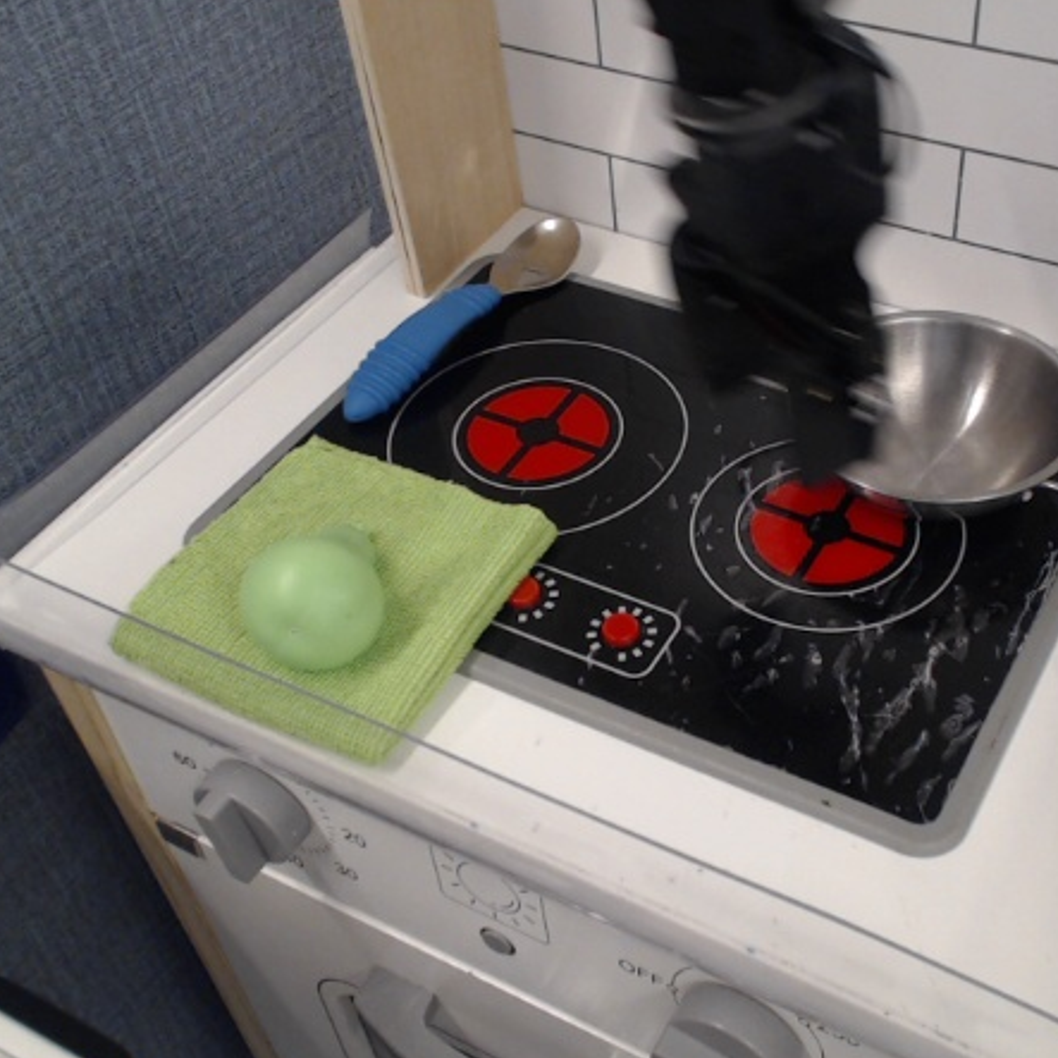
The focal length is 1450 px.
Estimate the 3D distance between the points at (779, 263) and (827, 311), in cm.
2.7
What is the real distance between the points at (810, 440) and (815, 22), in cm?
10.9
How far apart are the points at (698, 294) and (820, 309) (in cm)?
7.5
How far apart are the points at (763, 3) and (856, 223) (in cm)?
7.2
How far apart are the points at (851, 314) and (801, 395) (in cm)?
3.1
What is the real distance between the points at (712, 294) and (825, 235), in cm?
5.6
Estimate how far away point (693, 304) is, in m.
0.437
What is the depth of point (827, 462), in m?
0.417
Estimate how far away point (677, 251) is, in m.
0.429
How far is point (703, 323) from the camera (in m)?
0.443
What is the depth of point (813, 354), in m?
0.379
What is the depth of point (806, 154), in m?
0.375
